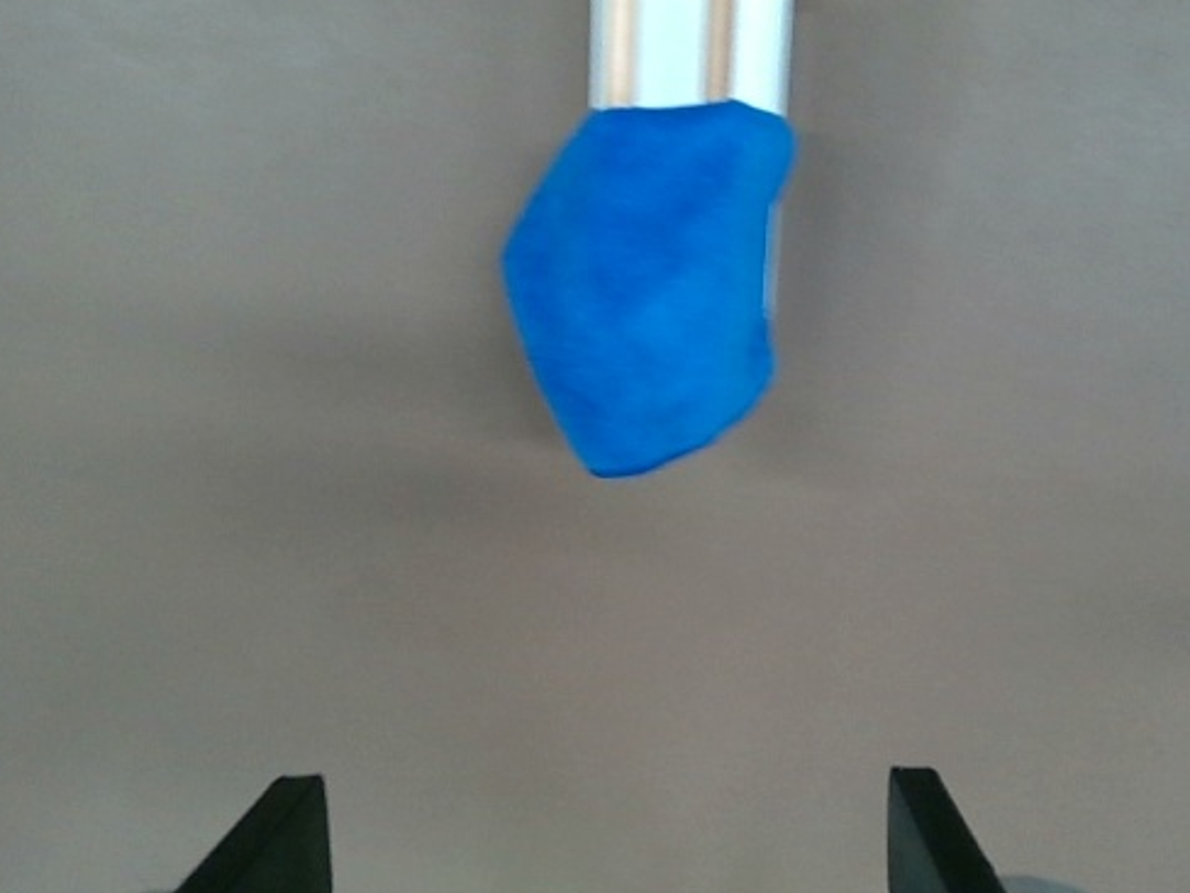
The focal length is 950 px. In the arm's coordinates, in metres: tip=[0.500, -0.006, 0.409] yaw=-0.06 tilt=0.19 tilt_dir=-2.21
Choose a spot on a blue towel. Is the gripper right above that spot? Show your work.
Blue towel: pixel (635, 254)
Where the gripper would land: (718, 400)
Offset right in the picture ≈ -0.034 m
Offset up in the picture ≈ 0.073 m
Picture right, in the arm's axes = (cos(yaw), sin(yaw)) = (cos(-0.06), sin(-0.06)) = (0.998, -0.060)
Picture up, in the arm's axes = (-sin(yaw), cos(yaw)) = (0.060, 0.998)
Move = offset right × picture right + offset up × picture up = -0.034 × (0.998, -0.060) + 0.073 × (0.060, 0.998) = (-0.030, 0.075) m
Target = tip + move = (0.500, -0.006) + (-0.030, 0.075) = (0.470, 0.069) m
Length of the move = √((-0.030)² + 0.075²) = 0.081 m
Lined up (within 0.02 m)? 0.081 ≥ 0.02, so no
